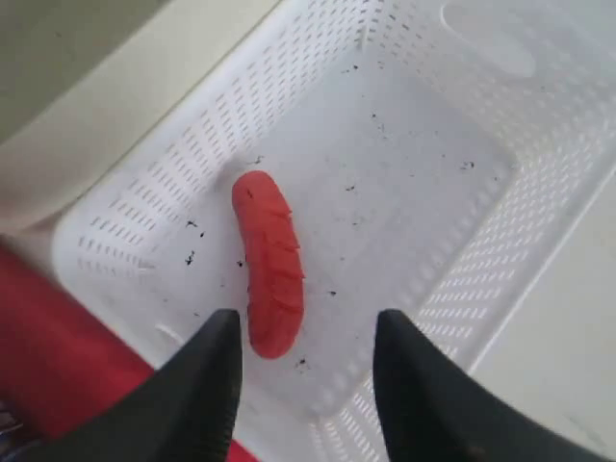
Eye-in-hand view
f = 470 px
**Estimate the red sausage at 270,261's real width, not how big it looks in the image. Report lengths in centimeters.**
Around 2.7 cm across.

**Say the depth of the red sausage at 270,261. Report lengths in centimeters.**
About 23.2 cm from the camera.

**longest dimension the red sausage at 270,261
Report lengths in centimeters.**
That's around 9.6 cm.

